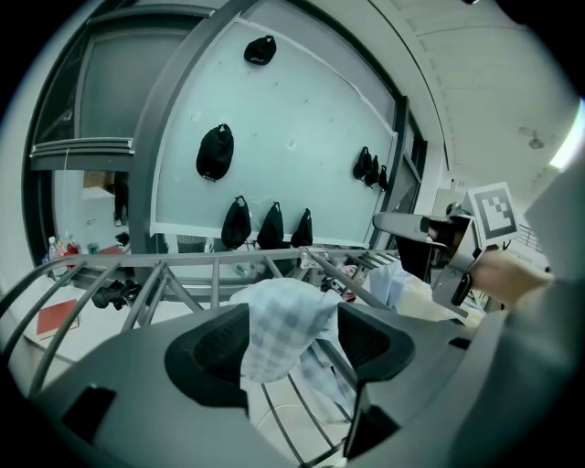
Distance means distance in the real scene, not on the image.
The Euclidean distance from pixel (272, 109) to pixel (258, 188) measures four hundred twenty-four millimetres.
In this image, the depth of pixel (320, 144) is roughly seven hundred forty-five millimetres.
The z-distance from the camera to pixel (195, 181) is five hundred sixteen millimetres.
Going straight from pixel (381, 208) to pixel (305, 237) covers eight hundred eighty-eight millimetres.
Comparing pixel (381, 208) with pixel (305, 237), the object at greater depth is pixel (381, 208).
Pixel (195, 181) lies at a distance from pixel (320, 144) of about seven hundred eight millimetres.
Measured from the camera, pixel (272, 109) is five hundred fifty-two millimetres away.
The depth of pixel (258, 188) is six hundred seventy millimetres.
